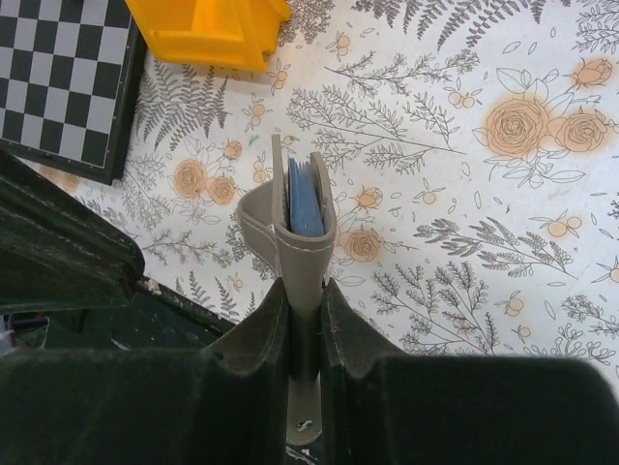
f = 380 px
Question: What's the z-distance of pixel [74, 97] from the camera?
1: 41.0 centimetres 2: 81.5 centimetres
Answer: 1

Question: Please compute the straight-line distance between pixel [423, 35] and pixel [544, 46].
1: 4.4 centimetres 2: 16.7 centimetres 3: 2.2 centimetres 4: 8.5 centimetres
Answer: 4

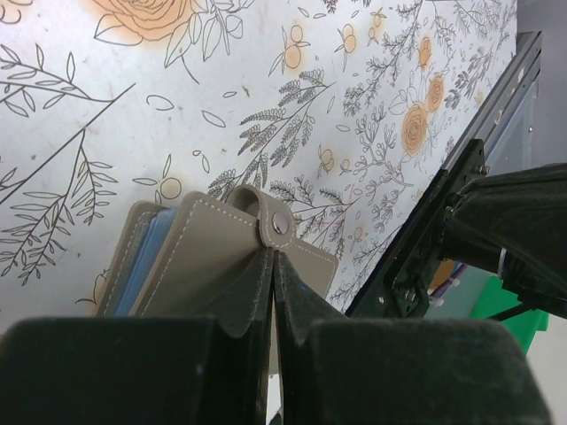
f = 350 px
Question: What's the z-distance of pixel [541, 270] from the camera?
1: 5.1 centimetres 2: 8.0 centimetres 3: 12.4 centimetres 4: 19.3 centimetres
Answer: 3

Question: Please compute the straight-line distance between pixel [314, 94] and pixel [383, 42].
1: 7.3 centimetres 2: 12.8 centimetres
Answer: 1

